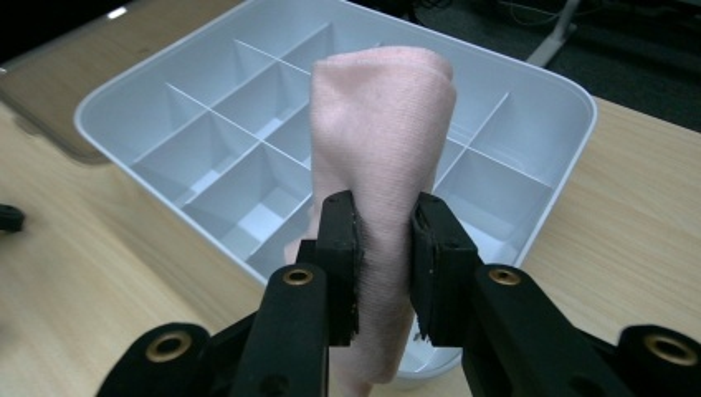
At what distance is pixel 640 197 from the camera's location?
0.951ft

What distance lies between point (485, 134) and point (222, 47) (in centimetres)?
25.1

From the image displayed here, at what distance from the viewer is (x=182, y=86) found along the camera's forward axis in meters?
0.325

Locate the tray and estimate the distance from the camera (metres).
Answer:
(571, 124), 0.257 metres

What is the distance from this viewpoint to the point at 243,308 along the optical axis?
24.9 cm

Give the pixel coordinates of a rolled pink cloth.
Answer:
(381,141)

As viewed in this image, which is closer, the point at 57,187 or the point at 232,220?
the point at 232,220

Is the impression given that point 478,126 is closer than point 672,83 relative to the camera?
Yes

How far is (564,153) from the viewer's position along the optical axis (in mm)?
261

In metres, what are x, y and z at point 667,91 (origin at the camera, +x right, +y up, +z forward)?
(1.272, 0.426, 1.431)

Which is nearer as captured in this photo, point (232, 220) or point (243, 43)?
point (232, 220)

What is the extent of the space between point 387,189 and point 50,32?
591mm

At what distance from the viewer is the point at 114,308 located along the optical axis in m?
0.252

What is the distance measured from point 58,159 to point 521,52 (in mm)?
1784

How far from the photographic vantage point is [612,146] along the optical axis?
32.2 cm

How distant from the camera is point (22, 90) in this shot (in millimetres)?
398

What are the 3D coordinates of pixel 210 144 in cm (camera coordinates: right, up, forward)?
(-11.7, 4.5, 30.2)

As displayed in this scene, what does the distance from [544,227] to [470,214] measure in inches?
2.24

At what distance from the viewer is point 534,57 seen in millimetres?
1564
